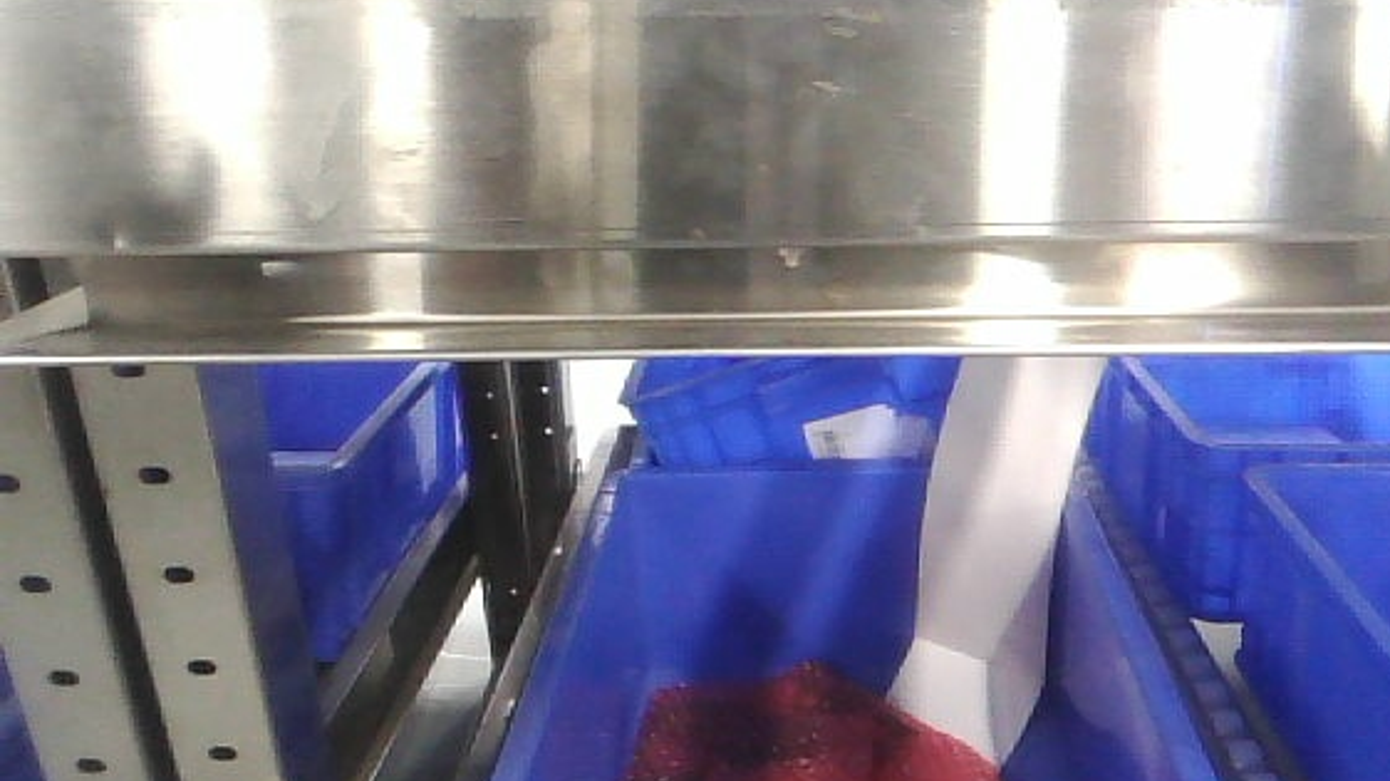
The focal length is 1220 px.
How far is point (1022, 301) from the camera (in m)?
0.351
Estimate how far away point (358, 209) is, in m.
0.315
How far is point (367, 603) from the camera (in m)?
1.029
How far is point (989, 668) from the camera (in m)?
0.917
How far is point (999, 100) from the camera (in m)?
0.306
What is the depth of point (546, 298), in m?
0.352
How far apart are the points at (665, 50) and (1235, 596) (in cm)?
87.2
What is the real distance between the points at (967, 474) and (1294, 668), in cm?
26.9
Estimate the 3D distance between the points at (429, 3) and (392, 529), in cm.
88.9
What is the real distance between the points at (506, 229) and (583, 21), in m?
0.057
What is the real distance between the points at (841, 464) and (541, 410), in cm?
42.0
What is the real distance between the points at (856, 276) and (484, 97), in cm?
11.4
